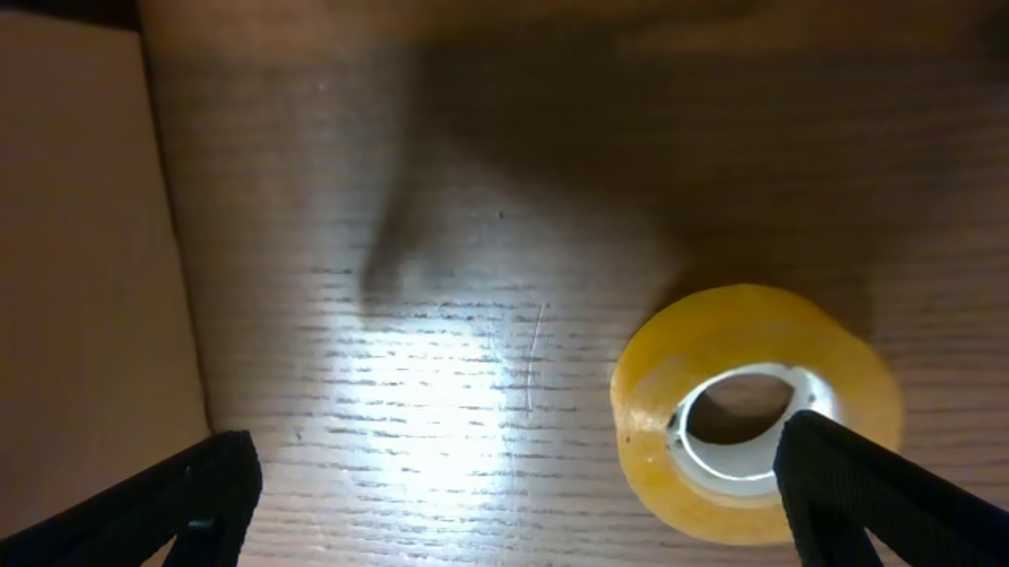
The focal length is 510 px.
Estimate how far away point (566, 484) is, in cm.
13.6
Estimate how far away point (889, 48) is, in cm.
9.6
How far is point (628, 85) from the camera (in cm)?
10.3
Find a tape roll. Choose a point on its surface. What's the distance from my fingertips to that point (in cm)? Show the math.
Where the fingertips would meet: at (498, 469), depth ≈ 9.5 cm
Tape roll: at (744, 329), depth ≈ 10.0 cm
Ahead = object depth − fingertip depth = 10.0 − 9.5 = 0.5 cm
Right of the fingertips ≈ 4.8 cm
Down from the fingertips ≈ -2.5 cm
Distance = √(ahead² + right² + down²) = √(0.5² + 4.8² + (-2.5)²) = 5.4 cm
